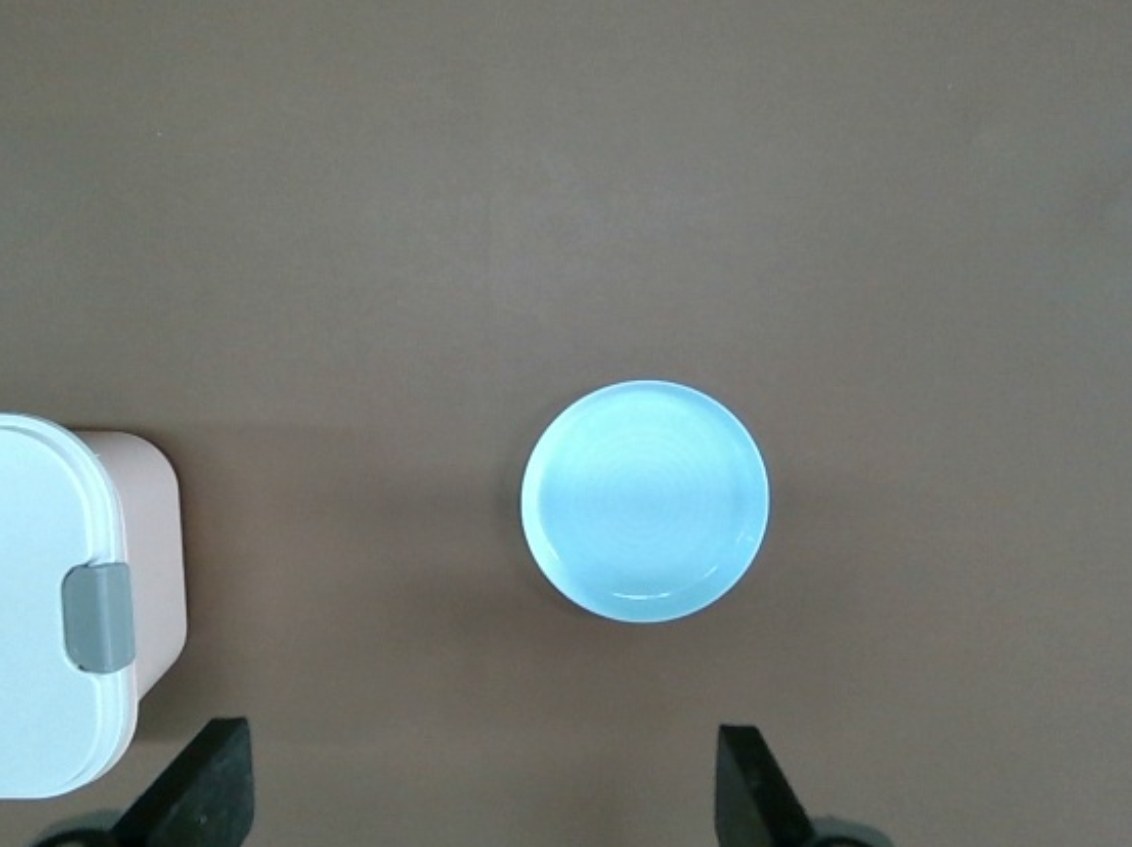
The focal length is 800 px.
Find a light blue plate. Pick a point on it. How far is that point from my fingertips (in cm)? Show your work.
Where the fingertips would meet: at (491, 743), depth ≈ 16.4 cm
Light blue plate: at (645, 492), depth ≈ 60.2 cm
Ahead = object depth − fingertip depth = 60.2 − 16.4 = 43.8 cm
Right of the fingertips ≈ 8.8 cm
Down from the fingertips ≈ -3.2 cm
Total distance = √(ahead² + right² + down²) = √(43.8² + 8.8² + (-3.2)²) = 44.8 cm
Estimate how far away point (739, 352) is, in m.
0.591
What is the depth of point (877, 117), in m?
0.566
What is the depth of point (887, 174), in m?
0.572
